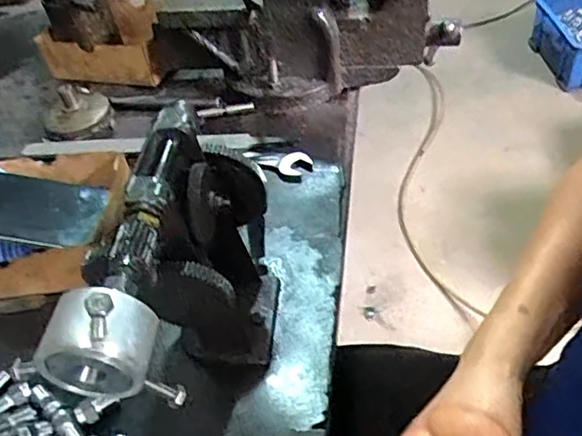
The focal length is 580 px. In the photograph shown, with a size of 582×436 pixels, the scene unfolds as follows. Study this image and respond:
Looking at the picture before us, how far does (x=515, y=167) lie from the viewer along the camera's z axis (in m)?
1.467

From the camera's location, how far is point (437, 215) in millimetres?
1364

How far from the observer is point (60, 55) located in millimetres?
731

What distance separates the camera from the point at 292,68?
0.652 m

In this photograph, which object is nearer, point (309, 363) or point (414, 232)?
point (309, 363)

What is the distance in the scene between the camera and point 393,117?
1.756 meters

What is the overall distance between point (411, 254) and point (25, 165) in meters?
0.896

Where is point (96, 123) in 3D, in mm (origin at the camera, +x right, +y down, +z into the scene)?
(-216, -105, 650)

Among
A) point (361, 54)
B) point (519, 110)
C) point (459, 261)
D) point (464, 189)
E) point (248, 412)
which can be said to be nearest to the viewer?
point (248, 412)

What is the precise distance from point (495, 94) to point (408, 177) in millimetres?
442

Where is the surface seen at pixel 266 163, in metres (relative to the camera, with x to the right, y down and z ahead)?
(-0.024, -0.055, 0.594)

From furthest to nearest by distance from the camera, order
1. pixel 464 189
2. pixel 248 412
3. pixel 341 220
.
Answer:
pixel 464 189, pixel 341 220, pixel 248 412

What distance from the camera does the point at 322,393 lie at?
409 mm

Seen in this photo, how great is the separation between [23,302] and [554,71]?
1634 millimetres

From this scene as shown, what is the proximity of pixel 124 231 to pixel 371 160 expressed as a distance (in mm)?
1504

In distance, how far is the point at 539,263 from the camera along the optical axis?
38.9 cm

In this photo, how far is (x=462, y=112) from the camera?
1.586m

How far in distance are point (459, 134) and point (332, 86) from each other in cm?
95.2

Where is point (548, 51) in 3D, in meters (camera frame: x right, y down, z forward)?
(0.760, -0.493, 1.713)

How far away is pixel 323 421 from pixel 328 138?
1.047ft

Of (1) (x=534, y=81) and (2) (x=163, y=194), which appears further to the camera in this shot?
(1) (x=534, y=81)

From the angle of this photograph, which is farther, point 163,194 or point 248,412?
point 248,412

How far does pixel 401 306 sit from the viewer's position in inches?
46.41
